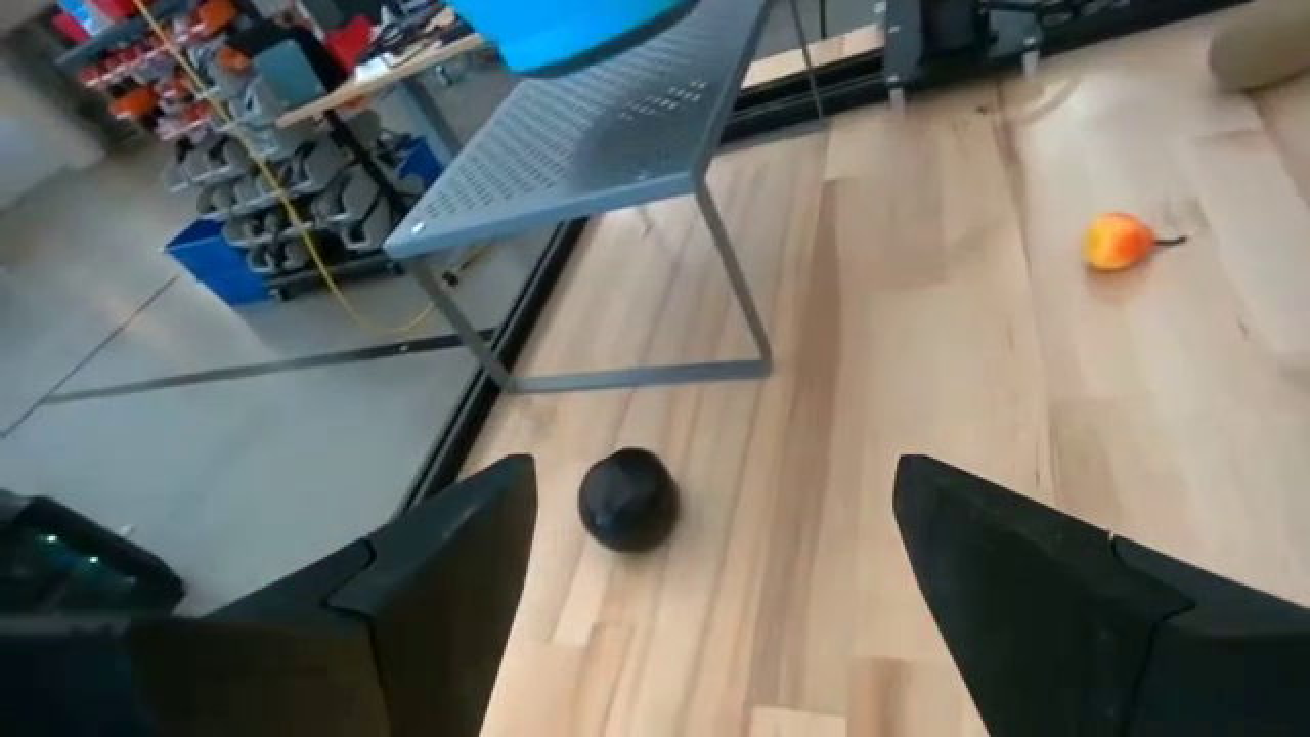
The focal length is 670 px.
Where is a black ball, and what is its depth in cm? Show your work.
Location: (625, 498)
Edges: (628, 449), (628, 551)
Size in the image = 551 − 449 = 102 px
True size ≈ 5.6 cm
Distance from the camera = focal length × true size / size in the image = 670 × 5.6 / 102 = 36.8 cm
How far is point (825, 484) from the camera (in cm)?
36.2
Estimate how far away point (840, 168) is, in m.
0.56
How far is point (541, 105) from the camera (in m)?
0.51
